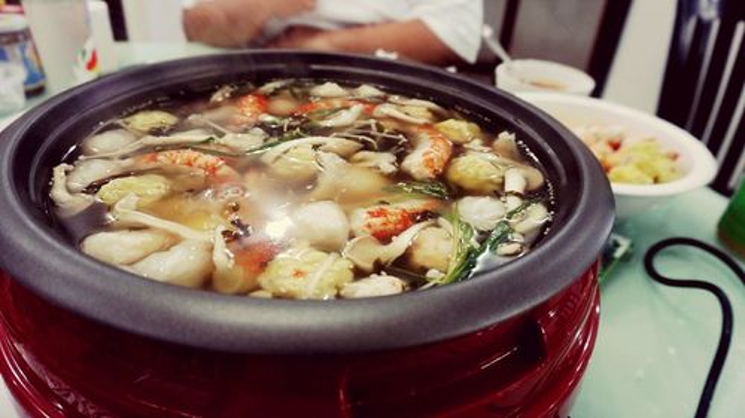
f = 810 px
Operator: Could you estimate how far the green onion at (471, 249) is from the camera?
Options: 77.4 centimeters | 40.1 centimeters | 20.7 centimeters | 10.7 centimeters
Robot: 40.1 centimeters
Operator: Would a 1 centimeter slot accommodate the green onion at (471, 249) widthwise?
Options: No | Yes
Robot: No
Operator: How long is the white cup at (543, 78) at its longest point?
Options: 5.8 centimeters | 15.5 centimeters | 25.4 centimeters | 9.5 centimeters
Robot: 9.5 centimeters
